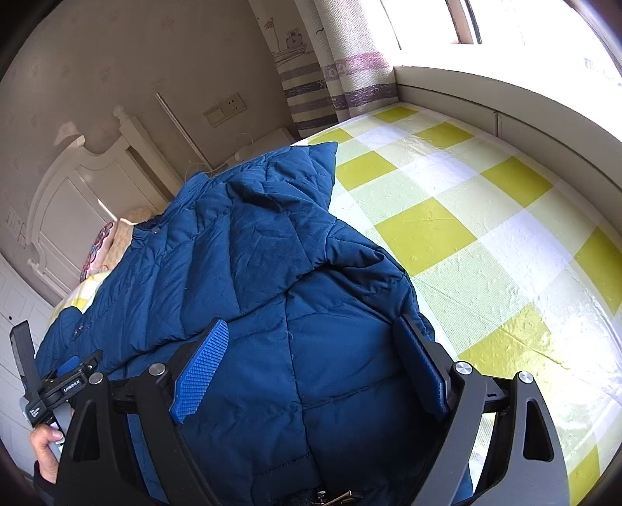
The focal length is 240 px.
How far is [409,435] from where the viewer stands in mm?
72

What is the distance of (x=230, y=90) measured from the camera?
2.594 ft

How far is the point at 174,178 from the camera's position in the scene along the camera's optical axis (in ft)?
3.067

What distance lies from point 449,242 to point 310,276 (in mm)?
98

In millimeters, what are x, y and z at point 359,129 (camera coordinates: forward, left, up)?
(310, -70, 186)

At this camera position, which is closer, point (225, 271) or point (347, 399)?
point (347, 399)

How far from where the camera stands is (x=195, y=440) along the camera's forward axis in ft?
0.322

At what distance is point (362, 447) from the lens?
0.248ft

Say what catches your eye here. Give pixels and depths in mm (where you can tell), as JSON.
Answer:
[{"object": "jacket", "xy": [272, 273], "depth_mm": 142}, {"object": "window ledge", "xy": [505, 117]}]

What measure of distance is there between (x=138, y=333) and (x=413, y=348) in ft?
0.709

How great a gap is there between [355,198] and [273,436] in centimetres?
19.6

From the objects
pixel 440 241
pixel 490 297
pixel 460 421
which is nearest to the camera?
pixel 460 421

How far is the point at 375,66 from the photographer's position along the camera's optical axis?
283 mm

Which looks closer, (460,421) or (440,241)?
(460,421)

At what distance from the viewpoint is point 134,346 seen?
0.516 ft

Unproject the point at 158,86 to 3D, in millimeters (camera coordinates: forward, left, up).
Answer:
(662, 657, 721)

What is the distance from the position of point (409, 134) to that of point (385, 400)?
286 mm

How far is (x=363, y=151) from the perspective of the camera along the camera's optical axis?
10.33 inches
